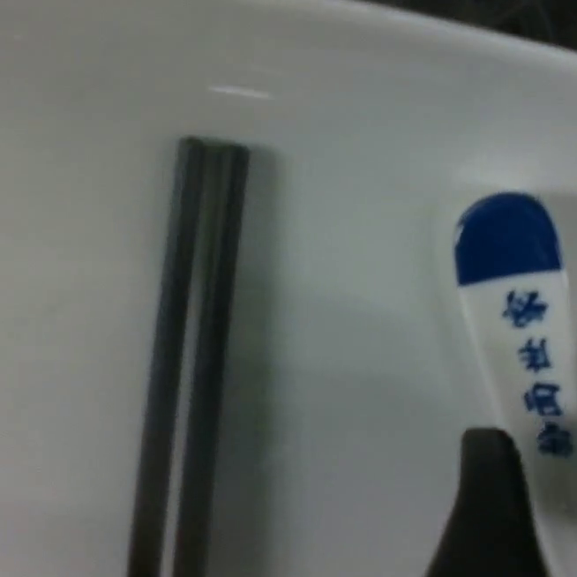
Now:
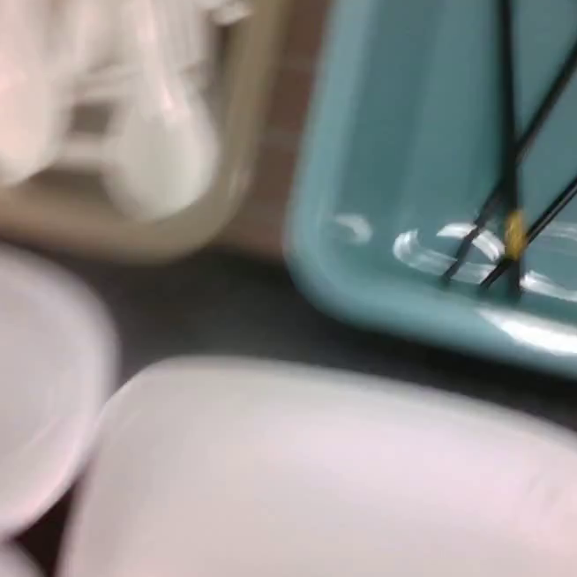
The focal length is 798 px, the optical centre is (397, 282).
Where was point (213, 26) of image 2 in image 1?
out of view
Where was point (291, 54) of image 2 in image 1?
out of view
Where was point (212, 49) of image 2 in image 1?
out of view
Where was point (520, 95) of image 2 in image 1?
out of view
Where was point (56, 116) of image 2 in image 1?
out of view
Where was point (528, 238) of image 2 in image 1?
out of view
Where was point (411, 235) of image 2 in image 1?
out of view
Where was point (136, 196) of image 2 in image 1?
out of view
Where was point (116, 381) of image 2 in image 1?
out of view
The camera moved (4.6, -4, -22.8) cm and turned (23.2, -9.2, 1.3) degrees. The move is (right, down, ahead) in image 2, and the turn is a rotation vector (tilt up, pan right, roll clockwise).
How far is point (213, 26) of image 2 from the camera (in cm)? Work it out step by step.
Same point in image 1: out of view, so can't triangulate
Depth ≈ 34.0 cm
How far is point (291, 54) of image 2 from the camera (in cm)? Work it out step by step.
Same point in image 1: out of view, so can't triangulate
Depth ≈ 36.6 cm
